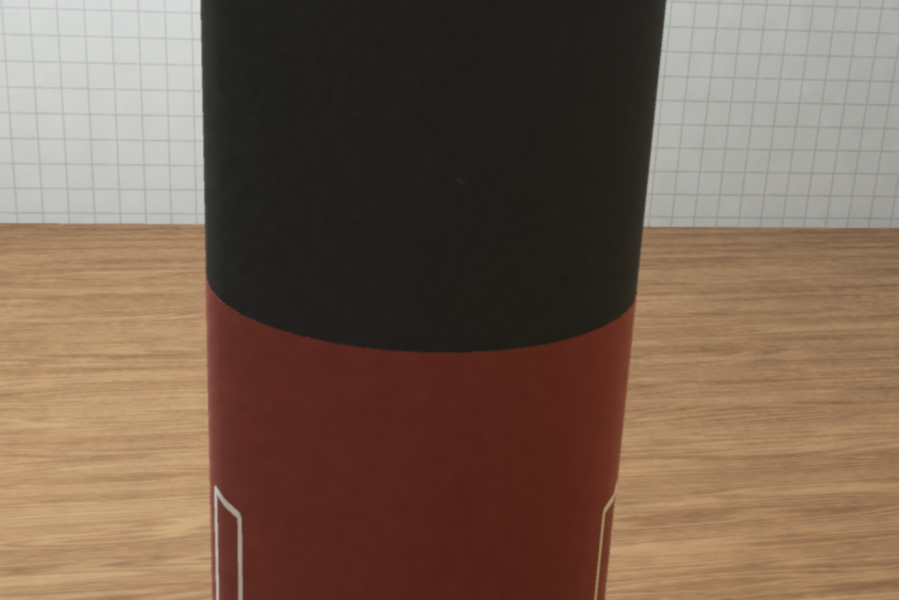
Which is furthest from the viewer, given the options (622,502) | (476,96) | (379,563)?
(622,502)

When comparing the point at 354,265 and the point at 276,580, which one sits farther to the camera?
the point at 276,580

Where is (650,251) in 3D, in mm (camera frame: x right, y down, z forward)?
(462, -111, 2888)

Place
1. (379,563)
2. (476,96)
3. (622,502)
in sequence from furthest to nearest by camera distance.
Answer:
(622,502), (379,563), (476,96)

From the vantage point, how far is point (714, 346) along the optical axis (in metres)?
2.344

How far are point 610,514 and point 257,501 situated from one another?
0.241 ft

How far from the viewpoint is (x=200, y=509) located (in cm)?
168.9

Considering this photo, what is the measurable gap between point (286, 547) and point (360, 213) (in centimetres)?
6.9

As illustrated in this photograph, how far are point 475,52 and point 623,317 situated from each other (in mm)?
66

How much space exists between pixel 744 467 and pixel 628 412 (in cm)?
23.3

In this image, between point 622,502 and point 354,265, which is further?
point 622,502

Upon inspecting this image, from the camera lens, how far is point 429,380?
0.723 ft

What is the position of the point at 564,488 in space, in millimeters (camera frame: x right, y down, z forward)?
(22, 36, 240)

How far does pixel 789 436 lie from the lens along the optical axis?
199.1 cm

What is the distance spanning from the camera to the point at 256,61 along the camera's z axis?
0.213 metres

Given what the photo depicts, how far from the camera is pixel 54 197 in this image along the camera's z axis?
9.385ft

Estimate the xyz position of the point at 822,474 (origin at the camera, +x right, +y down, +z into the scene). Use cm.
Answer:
(55.5, 26.0, 187.1)

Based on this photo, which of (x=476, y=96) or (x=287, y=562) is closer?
(x=476, y=96)

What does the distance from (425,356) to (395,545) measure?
3.8cm

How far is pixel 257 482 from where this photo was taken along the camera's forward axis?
24.0 centimetres

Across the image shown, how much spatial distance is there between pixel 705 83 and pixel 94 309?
1.510 metres

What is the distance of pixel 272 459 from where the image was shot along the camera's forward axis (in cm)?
23.5

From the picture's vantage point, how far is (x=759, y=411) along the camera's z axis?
2.077 m
